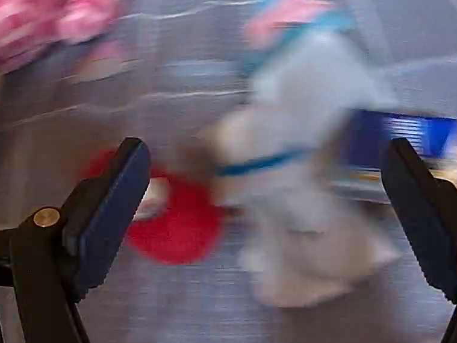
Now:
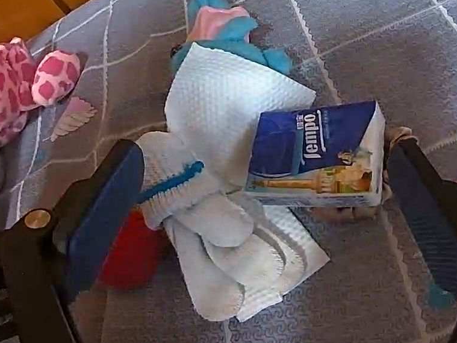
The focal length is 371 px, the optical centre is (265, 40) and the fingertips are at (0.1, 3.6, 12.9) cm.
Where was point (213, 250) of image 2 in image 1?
[288, 233]
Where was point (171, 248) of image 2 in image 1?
[241, 227]
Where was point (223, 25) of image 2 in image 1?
[318, 13]
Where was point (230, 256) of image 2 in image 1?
[304, 242]
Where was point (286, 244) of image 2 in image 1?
[359, 236]
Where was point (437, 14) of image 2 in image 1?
out of view
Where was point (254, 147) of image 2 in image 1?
[350, 138]
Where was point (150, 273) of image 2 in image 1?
[203, 253]
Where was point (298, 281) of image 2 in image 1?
[365, 273]
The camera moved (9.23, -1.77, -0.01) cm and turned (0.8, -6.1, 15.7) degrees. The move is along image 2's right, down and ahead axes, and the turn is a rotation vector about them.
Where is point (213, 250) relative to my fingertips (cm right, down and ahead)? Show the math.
Same point in image 1: (288, 233)
Lens distortion: too large to triangulate
Depth by eye ≈ 17.8 cm
Right of the camera ≈ -2.8 cm
Down from the camera ≈ 11.4 cm
From the fingertips = (right, down, depth) - fingertips = (-2.8, 11.4, 17.8) - (0.1, 3.6, 12.9) = (-2.9, 7.8, 4.9) cm
Is that point where the fingertips would close? no
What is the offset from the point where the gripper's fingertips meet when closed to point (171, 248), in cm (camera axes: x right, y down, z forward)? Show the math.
Same point in image 1: (241, 227)
Lens distortion: too large to triangulate
Depth by eye ≈ 21.2 cm
Right of the camera ≈ -6.2 cm
Down from the camera ≈ 13.7 cm
From the fingertips = (right, down, depth) - fingertips = (-6.2, 13.7, 21.2) - (0.1, 3.6, 12.9) = (-6.3, 10.1, 8.3) cm
Is that point where the fingertips would close? no
